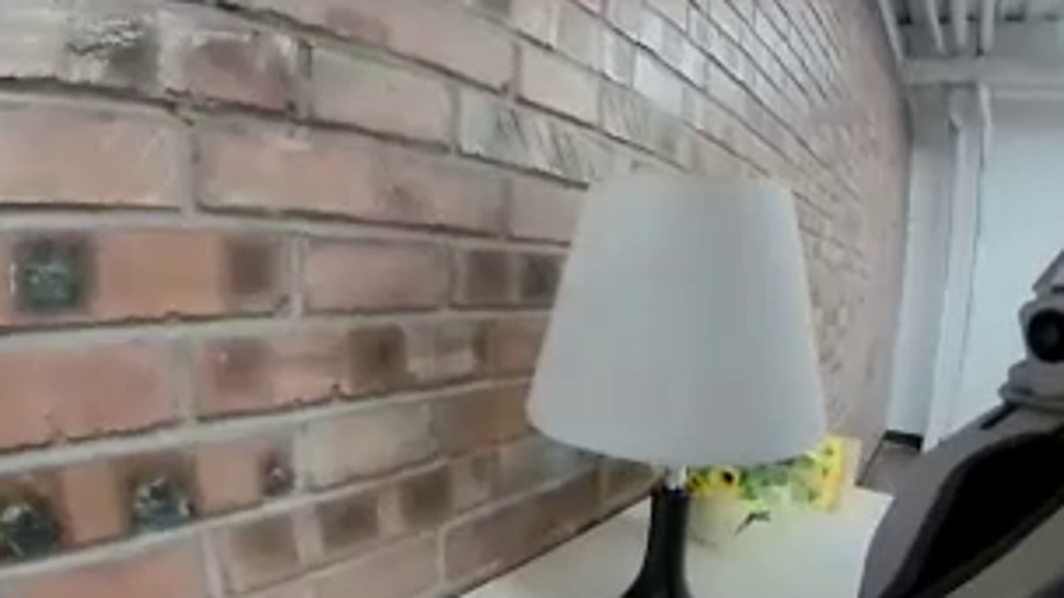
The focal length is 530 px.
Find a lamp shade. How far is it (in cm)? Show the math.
Pixel: (680, 347)
Opposite edges: (677, 176), (677, 466)
Size in the image = 466 - 176 = 290 px
Actual size: about 16.6 cm
Depth = focal length * actual size / size in the image = 530 * 16.6 / 290 = 30.3 cm
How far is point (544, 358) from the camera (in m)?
0.341
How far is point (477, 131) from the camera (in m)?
0.393
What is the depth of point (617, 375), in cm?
29.6
